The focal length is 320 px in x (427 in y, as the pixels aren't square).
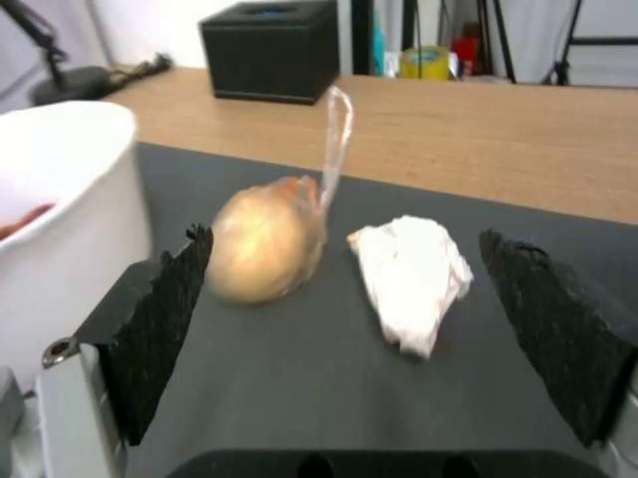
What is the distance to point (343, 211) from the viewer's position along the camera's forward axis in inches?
12.65

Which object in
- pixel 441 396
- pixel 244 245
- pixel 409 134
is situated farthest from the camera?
pixel 409 134

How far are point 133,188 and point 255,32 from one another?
317mm

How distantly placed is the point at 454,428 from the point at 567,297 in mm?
124

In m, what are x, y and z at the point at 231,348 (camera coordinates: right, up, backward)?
(-0.065, -0.060, -0.234)

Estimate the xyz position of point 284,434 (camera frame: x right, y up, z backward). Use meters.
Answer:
(-0.022, -0.088, -0.191)

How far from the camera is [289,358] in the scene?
0.223 m

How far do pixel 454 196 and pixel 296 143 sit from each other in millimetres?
210

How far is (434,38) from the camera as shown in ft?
5.035

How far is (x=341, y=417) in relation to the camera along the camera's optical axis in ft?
0.636

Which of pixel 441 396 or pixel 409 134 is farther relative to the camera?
pixel 409 134

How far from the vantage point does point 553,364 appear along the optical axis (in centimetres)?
8.6

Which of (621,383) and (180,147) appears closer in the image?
(621,383)

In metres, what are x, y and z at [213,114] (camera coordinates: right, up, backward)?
(-0.179, 0.156, -0.539)

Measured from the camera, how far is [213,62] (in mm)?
560

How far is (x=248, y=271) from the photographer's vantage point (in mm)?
245

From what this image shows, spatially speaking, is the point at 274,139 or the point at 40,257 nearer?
the point at 40,257

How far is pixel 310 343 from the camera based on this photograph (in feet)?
0.750

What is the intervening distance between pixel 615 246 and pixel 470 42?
2293mm

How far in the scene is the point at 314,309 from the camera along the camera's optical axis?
24.8 cm

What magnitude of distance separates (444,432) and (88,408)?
0.176m

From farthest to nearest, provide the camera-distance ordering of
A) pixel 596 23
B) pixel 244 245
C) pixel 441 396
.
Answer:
1. pixel 596 23
2. pixel 244 245
3. pixel 441 396

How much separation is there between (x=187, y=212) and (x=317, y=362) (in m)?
0.213
